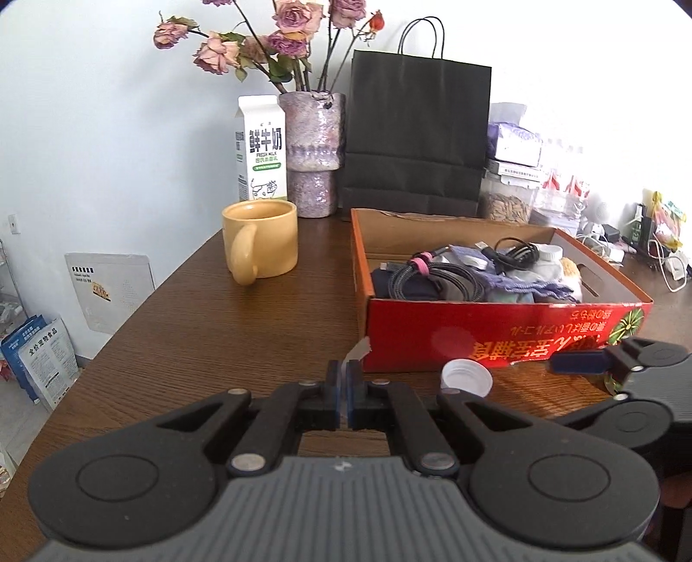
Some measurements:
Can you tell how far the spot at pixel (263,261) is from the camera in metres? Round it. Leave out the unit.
0.37
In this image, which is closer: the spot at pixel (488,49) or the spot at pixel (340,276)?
spot at pixel (340,276)
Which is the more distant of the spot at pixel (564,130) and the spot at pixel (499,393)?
spot at pixel (564,130)
